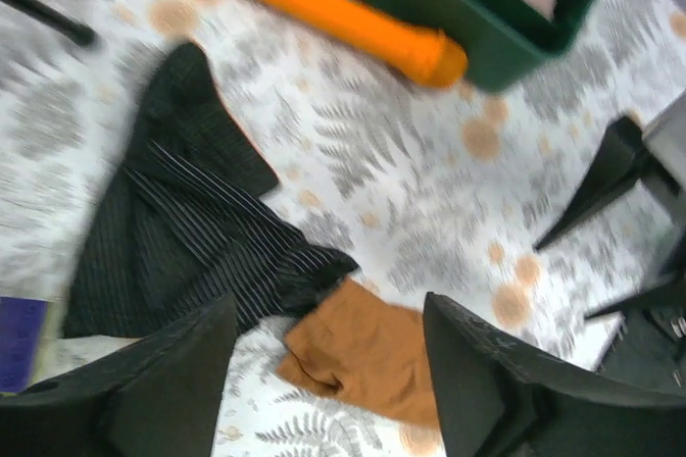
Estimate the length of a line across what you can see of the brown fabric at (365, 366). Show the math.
True span ≈ 8.3 cm
Edges: (354, 404), (386, 303)
Span in the image = √((386 − 354)² + (404 − 303)²) = 106 px
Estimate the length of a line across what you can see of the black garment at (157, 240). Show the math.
True span ≈ 18.6 cm
Edges: (68, 305), (265, 163)
Span in the image = √((265 − 68)² + (305 − 163)²) = 243 px
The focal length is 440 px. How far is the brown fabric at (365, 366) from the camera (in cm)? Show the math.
Depth = focal length × true span ÷ span in the image = 440 × 8.3 ÷ 106 = 34.5 cm
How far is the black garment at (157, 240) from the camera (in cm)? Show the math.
Depth = focal length × true span ÷ span in the image = 440 × 18.6 ÷ 243 = 33.7 cm
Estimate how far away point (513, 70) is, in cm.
41.4
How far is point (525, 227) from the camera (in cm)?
44.5
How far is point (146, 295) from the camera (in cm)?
33.2
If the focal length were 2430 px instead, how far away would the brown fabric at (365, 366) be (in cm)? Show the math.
Depth = focal length × true span ÷ span in the image = 2430 × 8.3 ÷ 106 = 190.3 cm
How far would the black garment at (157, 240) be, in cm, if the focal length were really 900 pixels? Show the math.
Depth = focal length × true span ÷ span in the image = 900 × 18.6 ÷ 243 = 68.9 cm
